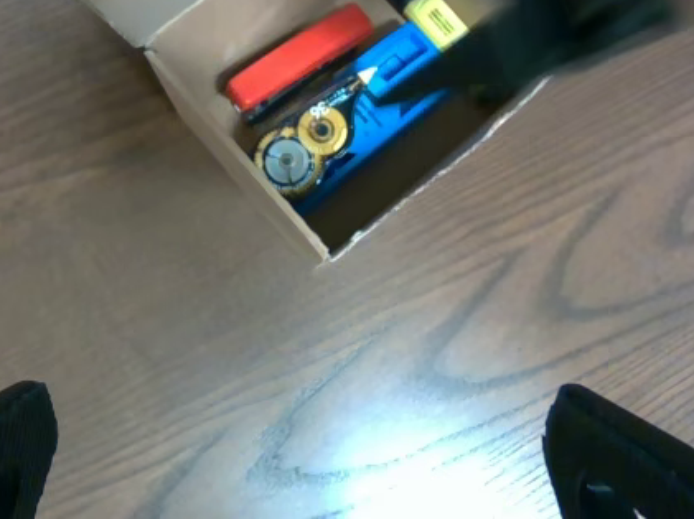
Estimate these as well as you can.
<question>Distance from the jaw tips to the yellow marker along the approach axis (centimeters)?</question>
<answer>about 30.9 centimeters</answer>
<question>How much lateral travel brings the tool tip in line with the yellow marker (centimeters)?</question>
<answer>right by 8.9 centimeters</answer>
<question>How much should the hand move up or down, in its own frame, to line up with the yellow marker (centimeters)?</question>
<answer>up by 4.3 centimeters</answer>
